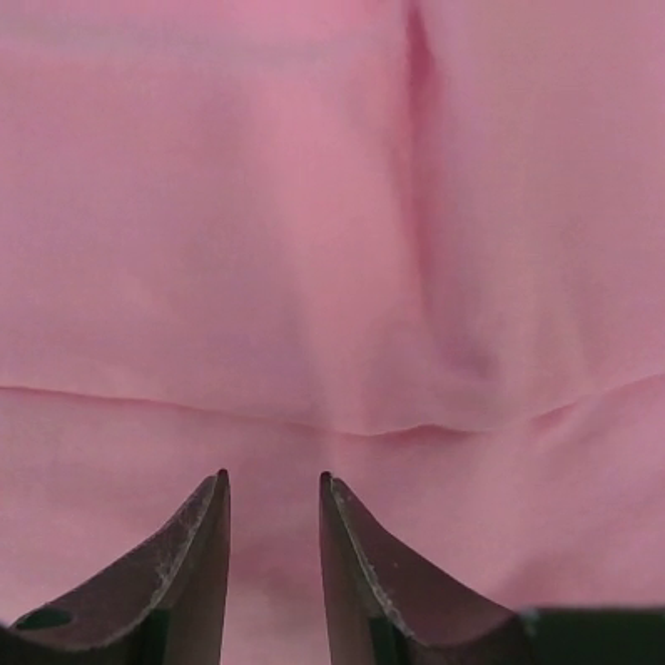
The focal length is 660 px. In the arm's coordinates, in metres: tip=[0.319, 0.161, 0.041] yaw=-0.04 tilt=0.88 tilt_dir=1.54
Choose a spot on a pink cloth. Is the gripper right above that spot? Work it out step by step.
Pink cloth: at (472, 258)
Going straight down, the gripper lands at: (273, 486)
Gap right in the picture ≈ 0.044 m
Gap up in the picture ≈ 0.053 m
Picture right, in the arm's axes = (cos(yaw), sin(yaw)) = (cos(-0.04), sin(-0.04)) = (0.999, -0.040)
Picture up, in the arm's axes = (-sin(yaw), cos(yaw)) = (0.040, 0.999)
Move = gap right × picture right + gap up × picture up = 0.044 × (0.999, -0.040) + 0.053 × (0.040, 0.999) = (0.046, 0.051) m
Goal = tip + move = (0.319, 0.161) + (0.046, 0.051) = (0.365, 0.212) m
Distance to move = √(0.046² + 0.051²) = 0.069 m
Lined up (within 0.02 m)? 0.069 ≥ 0.02, so no
